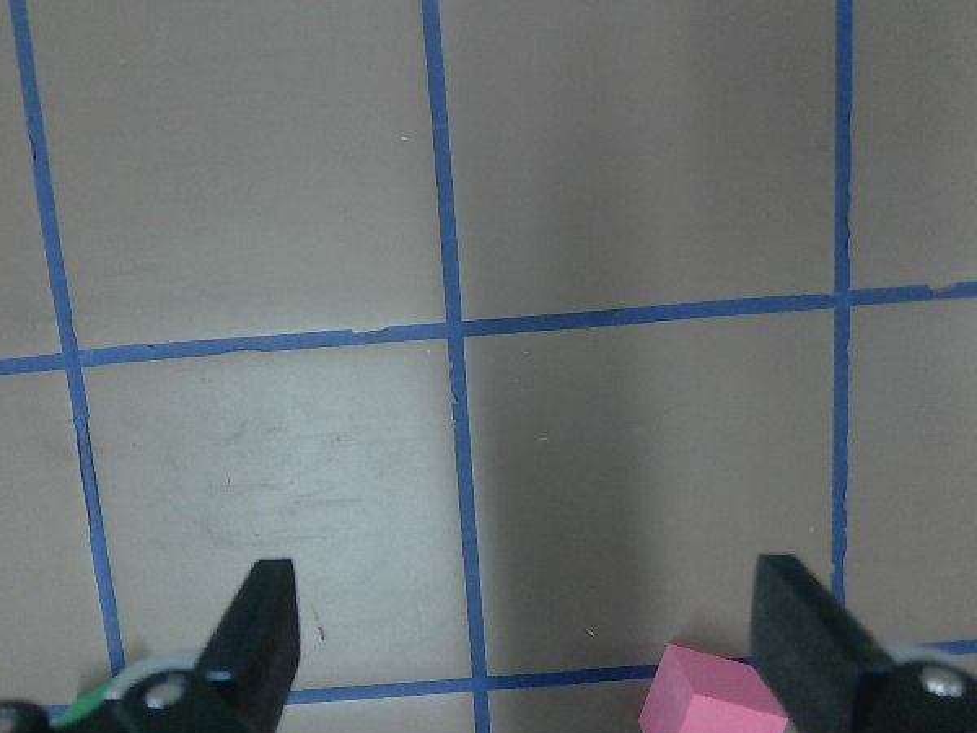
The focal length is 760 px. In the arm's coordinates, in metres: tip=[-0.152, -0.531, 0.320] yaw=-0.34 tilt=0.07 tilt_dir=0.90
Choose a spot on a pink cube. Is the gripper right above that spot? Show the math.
Pink cube: pixel (714, 724)
Where the gripper would land: (488, 379)
Gap right in the image ~ 0.128 m
Gap up in the image ~ -0.198 m
Image right, in the arm's axes = (cos(yaw), sin(yaw)) = (cos(-0.34), sin(-0.34)) = (0.943, -0.333)
Image up, in the arm's axes = (-sin(yaw), cos(yaw)) = (0.333, 0.943)
Move = gap right * image right + gap up * image up = 0.128 * (0.943, -0.333) + (-0.198) * (0.333, 0.943) = (0.055, -0.229) m
Goal = tip + move = (-0.152, -0.531) + (0.055, -0.229) = (-0.097, -0.760) m
Distance to move = sqrt(0.055**2 + (-0.229)**2) = 0.236 m
Lined up (within 0.02 m)? 0.236 >= 0.02, so no
